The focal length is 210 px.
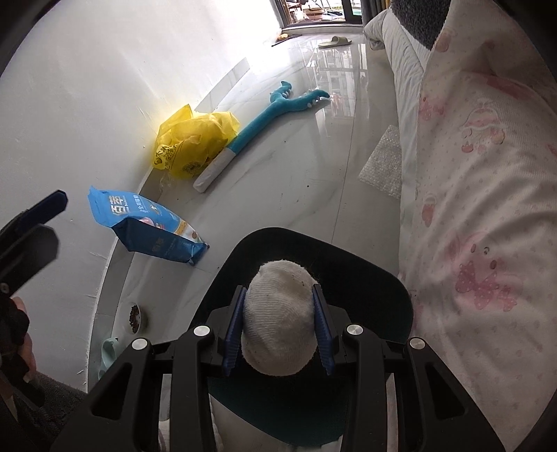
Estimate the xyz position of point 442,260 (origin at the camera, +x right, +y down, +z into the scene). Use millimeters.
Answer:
(125, 20, 126)

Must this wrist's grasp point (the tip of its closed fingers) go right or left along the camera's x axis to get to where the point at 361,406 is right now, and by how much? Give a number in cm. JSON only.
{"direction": "right", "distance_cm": 2.2}

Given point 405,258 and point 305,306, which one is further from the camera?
point 405,258

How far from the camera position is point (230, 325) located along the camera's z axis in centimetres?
8.4

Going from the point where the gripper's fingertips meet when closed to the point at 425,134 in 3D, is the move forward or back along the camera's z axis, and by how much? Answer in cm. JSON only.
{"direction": "forward", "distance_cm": 4.7}

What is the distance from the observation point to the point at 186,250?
56.0 centimetres

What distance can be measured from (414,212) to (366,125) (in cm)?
57.0

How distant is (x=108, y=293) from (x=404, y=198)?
3.133 feet

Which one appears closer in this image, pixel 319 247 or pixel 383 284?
pixel 383 284

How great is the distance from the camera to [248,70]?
3.556ft

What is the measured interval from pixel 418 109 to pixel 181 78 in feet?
3.189

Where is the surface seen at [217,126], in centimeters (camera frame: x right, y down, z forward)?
(-21.0, -37.9, 66.0)

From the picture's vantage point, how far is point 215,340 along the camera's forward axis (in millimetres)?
73

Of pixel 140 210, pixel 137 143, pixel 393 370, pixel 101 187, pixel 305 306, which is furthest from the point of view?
pixel 137 143

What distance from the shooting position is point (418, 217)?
0.656 feet

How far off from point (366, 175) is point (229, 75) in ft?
3.277

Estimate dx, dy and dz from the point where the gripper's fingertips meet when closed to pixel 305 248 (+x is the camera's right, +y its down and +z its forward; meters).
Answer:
(0.029, -0.021, 0.104)

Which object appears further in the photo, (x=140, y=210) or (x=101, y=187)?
(x=101, y=187)

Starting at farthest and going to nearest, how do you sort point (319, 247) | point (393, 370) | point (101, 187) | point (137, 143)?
point (137, 143) > point (101, 187) > point (319, 247) > point (393, 370)

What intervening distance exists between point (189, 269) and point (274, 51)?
5.188 ft

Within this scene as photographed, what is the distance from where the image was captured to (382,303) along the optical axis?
189 millimetres

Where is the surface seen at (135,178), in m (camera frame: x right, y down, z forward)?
(-0.546, -0.215, 0.667)

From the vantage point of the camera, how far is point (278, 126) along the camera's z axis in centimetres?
74.1

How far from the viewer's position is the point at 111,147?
1.758 feet

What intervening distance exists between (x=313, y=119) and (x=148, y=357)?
0.826m

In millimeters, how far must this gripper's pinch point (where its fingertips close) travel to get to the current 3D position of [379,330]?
130

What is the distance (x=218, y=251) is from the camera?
0.602 m
